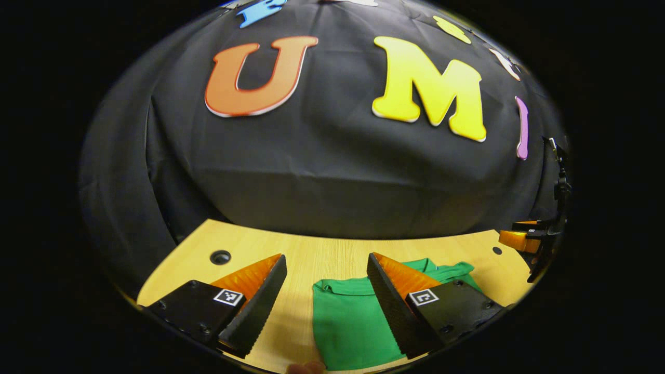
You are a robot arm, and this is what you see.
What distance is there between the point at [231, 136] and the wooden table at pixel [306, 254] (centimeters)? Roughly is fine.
35 cm
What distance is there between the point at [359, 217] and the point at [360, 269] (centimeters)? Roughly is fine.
14 cm
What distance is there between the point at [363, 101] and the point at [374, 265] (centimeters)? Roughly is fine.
33 cm
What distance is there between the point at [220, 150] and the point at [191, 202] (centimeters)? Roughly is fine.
24 cm
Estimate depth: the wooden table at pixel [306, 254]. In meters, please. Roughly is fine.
0.34 m
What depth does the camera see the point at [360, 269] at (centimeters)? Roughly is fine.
31 cm
